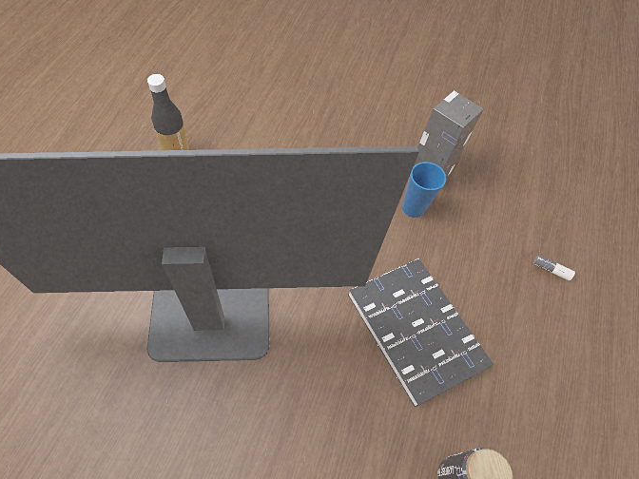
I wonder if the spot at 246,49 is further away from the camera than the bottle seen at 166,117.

yes

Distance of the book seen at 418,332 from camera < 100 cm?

yes

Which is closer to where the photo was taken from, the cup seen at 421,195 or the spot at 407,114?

the cup seen at 421,195

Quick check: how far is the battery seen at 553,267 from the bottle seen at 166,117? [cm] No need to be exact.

roughly 81 cm

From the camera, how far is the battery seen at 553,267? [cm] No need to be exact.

roughly 94 cm

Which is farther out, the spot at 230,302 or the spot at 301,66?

the spot at 301,66

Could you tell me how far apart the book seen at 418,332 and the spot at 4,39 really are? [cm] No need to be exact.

roughly 130 cm

